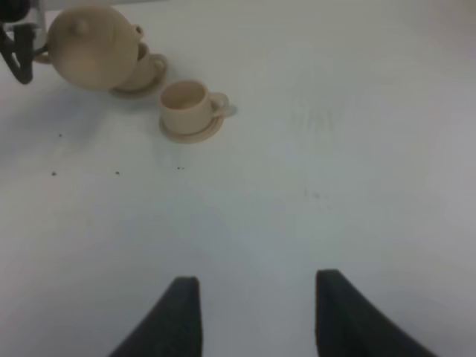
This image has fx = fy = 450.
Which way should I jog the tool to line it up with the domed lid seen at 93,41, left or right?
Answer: left
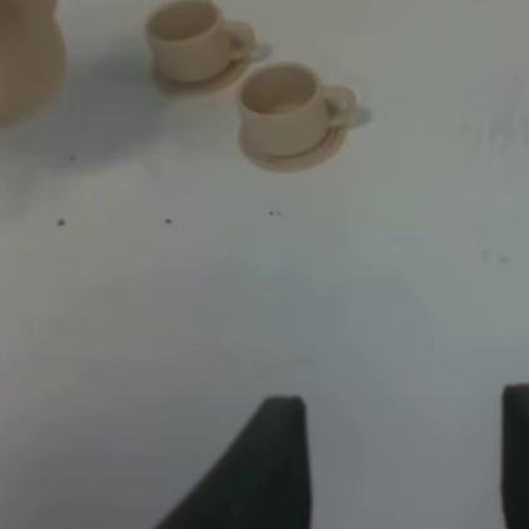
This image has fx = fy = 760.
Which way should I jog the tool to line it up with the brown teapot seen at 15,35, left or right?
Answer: left
